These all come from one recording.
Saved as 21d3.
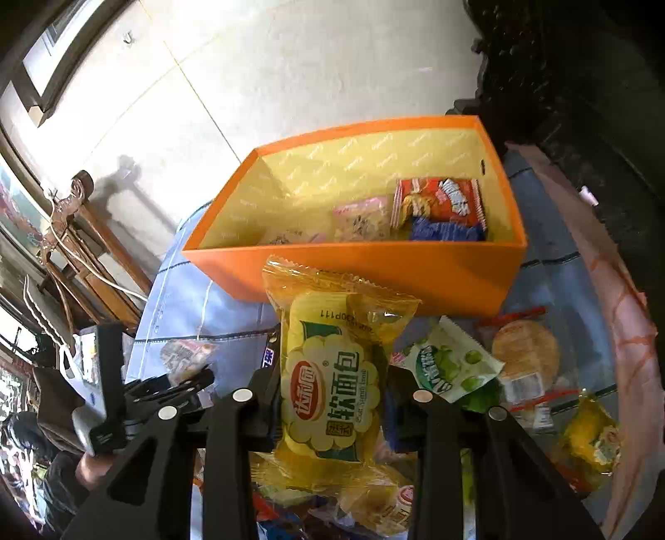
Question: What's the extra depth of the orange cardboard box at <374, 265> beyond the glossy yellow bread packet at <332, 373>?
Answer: The orange cardboard box at <374, 265> is 10.4 cm farther back.

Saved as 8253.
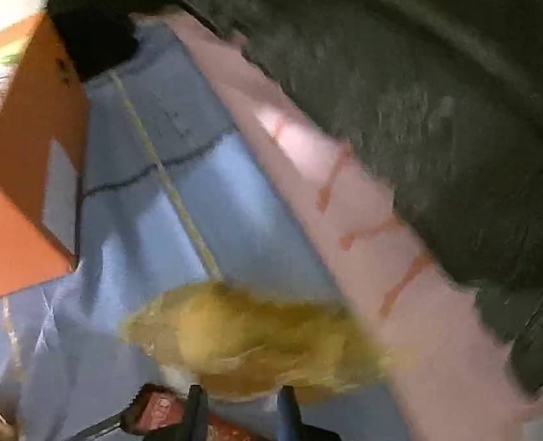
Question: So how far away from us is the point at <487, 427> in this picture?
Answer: Somewhere near 15.5 cm.

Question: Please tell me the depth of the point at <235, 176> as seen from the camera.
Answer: Around 26.6 cm.

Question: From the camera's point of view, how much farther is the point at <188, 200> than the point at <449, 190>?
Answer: My estimate is 8.8 cm.

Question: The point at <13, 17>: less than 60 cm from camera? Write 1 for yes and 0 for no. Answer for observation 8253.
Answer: 1

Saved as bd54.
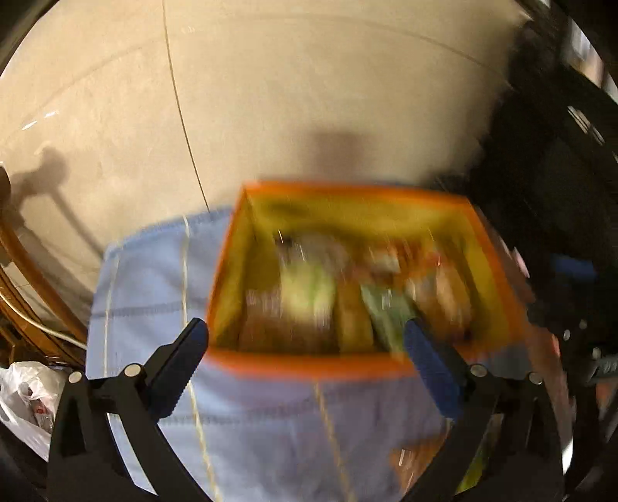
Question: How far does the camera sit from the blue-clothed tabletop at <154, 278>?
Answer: Approximately 29.3 cm.

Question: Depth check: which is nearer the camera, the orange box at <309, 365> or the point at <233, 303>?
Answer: It looks like the orange box at <309, 365> is nearer.

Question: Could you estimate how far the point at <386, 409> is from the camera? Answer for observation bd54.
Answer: Depth: 20.6 cm.

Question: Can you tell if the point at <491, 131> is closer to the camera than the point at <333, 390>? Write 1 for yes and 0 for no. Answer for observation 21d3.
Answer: 0

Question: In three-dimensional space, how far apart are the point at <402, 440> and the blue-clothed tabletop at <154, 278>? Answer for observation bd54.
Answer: approx 38.1 cm

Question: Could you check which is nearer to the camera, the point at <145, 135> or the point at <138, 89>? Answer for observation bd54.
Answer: Pretty sure it's the point at <138, 89>.

